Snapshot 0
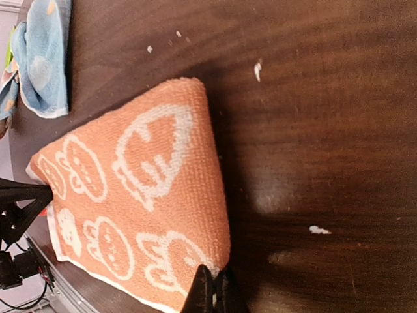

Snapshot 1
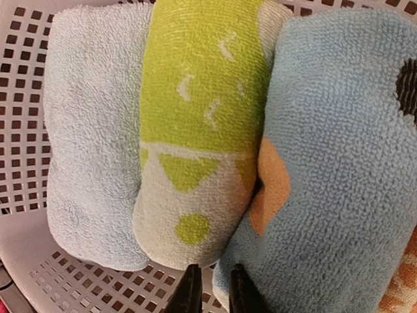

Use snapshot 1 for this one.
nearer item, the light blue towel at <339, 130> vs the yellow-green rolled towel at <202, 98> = light blue towel
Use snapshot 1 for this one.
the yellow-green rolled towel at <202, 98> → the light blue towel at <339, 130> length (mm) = 50
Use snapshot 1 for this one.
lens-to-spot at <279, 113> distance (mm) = 71
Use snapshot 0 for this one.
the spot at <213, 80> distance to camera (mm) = 95
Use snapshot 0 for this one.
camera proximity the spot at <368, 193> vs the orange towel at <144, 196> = spot at <368, 193>
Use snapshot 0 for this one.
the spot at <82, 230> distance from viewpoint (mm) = 164
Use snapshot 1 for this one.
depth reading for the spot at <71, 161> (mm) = 116
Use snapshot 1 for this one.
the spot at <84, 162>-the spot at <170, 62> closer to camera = spot at <170, 62>
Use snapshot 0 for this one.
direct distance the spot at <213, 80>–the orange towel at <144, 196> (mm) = 66
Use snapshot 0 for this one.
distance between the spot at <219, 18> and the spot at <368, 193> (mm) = 98
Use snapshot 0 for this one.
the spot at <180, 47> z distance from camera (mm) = 102
